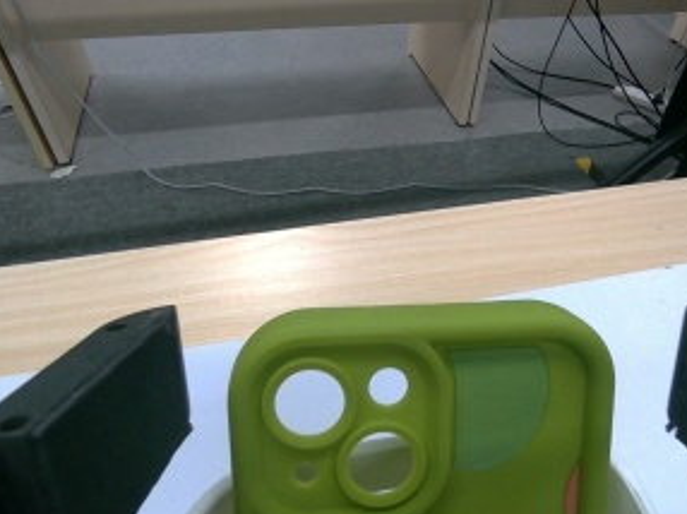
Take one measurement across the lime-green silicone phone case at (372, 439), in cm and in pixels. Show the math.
Real size ≈ 7.4 cm
Edge pixels: (231, 439), (608, 439)
Apparent size = 608 - 231 = 377 px
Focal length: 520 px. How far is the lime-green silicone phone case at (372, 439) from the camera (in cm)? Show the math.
Depth = focal length × real size / apparent size = 520 × 7.4 / 377 = 10.2 cm
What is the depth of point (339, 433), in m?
0.097
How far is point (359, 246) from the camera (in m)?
0.334
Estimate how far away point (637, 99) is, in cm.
172.4
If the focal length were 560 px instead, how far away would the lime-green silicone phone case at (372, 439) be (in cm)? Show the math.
Depth = focal length × real size / apparent size = 560 × 7.4 / 377 = 11.0 cm
